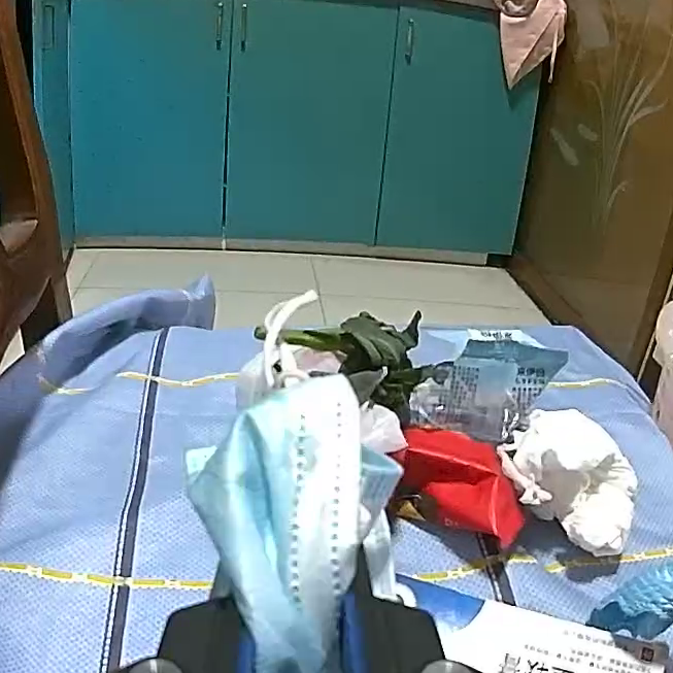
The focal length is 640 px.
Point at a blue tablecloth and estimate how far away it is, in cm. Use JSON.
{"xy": [74, 520], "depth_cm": 28.4}
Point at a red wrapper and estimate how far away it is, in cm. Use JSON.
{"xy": [462, 473], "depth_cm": 27.5}
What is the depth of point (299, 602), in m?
0.09
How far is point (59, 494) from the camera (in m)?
0.30
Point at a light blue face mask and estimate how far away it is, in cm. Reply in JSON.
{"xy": [295, 499], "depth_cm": 10.0}
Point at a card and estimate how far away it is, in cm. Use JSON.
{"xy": [558, 665], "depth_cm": 20.1}
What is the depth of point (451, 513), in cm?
27.2
